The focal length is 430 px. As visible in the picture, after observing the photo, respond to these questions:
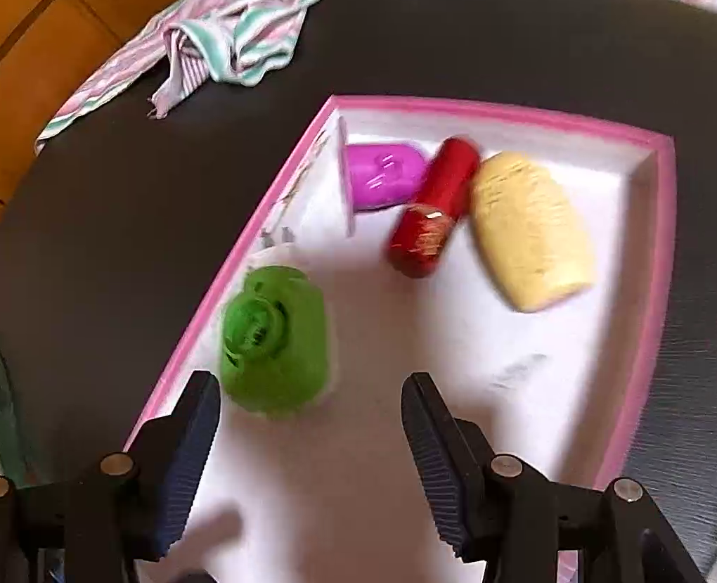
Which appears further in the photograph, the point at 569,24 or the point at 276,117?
the point at 276,117

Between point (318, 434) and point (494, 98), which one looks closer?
point (318, 434)

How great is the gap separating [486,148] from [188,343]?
177mm

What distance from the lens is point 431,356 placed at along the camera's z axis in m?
0.180

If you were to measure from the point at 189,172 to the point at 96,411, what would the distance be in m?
0.192

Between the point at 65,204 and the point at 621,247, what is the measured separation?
0.496 meters

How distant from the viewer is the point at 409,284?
197 millimetres

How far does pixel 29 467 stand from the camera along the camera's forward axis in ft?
0.842

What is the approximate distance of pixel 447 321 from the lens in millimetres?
183

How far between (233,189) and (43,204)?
33.2 cm

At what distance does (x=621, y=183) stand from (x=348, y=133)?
156 mm

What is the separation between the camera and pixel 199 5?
1.327 ft

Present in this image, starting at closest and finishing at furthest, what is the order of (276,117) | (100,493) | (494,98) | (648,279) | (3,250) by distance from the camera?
(100,493) → (648,279) → (494,98) → (276,117) → (3,250)

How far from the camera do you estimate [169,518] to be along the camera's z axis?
0.216 feet

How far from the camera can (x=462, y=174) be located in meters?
0.186

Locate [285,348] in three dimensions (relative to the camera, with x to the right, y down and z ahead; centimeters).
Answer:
(-2.8, 2.2, 16.6)

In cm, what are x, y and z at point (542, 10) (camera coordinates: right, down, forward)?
(13.8, -19.4, 24.0)

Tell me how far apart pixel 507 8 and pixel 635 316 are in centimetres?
24.0

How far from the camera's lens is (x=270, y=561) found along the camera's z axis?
0.536ft

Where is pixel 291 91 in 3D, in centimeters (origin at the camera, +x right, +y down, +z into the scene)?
(-4.8, -15.2, 30.0)

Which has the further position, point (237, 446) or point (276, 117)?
point (276, 117)

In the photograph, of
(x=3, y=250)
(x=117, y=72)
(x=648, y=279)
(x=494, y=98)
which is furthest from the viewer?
(x=117, y=72)

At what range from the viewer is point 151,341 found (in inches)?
9.89
